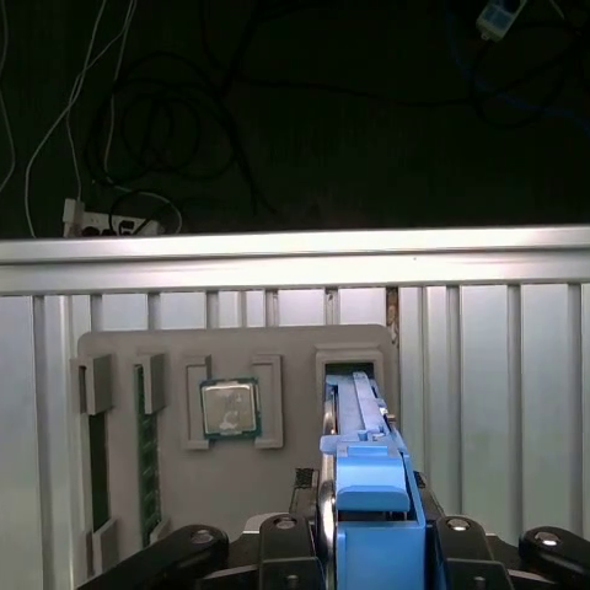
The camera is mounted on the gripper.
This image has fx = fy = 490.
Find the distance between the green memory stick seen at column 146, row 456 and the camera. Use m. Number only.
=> 0.306
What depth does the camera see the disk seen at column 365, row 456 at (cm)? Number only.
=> 12.9
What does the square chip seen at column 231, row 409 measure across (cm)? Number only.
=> 3.6
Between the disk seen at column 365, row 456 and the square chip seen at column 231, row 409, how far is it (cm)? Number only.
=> 19.1
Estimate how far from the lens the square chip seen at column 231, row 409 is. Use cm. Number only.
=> 30.5
